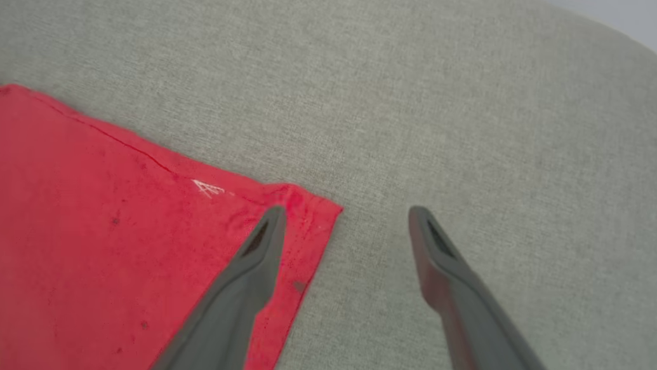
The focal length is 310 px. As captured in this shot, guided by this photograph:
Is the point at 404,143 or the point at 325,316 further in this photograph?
the point at 404,143

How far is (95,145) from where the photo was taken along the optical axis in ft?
0.625

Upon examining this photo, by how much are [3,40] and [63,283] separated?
17.5cm

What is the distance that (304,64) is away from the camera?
0.213 meters

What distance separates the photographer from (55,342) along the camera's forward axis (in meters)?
0.168

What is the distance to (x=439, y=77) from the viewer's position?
217mm

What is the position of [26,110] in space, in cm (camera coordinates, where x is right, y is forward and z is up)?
(-18.9, 19.6, 4.7)

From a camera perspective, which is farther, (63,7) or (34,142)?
(63,7)

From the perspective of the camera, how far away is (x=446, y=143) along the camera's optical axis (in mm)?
203

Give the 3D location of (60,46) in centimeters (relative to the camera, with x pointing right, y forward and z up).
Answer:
(-18.0, 21.1, 9.3)

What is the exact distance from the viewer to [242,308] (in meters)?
0.071

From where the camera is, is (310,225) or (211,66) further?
(211,66)

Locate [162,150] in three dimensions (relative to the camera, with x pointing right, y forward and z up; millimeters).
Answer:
(-100, 190, 20)

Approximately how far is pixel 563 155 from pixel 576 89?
60 millimetres

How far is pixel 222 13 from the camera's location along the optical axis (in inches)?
8.76

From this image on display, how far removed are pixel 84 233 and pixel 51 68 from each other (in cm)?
11.5

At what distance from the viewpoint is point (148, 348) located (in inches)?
6.59

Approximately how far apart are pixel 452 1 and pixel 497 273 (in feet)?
0.678

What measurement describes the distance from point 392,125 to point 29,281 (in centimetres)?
23.3

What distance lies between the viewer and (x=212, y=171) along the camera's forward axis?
0.609 ft

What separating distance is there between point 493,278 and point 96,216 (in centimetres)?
24.0
